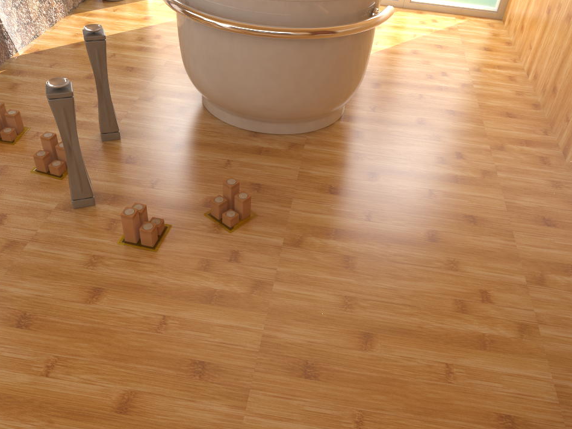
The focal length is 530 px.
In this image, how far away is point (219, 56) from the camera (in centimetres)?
206

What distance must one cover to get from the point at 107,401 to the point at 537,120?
7.72 ft

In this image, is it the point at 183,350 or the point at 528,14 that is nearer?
the point at 183,350

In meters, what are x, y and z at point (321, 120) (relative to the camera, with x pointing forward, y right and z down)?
(2.43, 0.16, -0.43)

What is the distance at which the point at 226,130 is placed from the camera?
2394 mm

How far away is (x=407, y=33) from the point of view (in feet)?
11.3

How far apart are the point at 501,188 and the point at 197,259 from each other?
1.29 metres

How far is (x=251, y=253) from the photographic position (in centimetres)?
182

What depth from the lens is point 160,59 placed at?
289cm

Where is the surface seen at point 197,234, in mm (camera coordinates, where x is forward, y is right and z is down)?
(1868, -311, 69)

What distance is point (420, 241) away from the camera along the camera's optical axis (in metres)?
1.92

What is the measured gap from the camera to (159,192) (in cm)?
203

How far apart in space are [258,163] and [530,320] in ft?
3.82

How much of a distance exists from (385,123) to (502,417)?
149 cm

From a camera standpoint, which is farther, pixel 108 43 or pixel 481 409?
pixel 108 43

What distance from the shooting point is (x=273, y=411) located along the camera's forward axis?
1387mm

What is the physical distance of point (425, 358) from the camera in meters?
1.54

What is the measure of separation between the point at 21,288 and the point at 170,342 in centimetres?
51

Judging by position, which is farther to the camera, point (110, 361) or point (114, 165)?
point (114, 165)

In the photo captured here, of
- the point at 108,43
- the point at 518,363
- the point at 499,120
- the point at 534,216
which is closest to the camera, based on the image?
the point at 518,363

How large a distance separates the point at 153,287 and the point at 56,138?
32.2 inches

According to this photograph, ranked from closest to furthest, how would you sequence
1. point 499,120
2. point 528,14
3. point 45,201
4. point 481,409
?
1. point 481,409
2. point 45,201
3. point 499,120
4. point 528,14

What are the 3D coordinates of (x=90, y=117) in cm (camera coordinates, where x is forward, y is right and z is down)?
(239, -88, -44)
